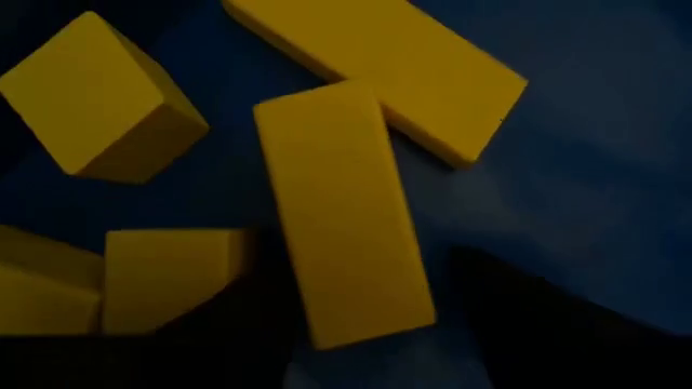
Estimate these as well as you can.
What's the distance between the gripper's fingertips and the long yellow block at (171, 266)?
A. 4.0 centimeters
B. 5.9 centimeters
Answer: B
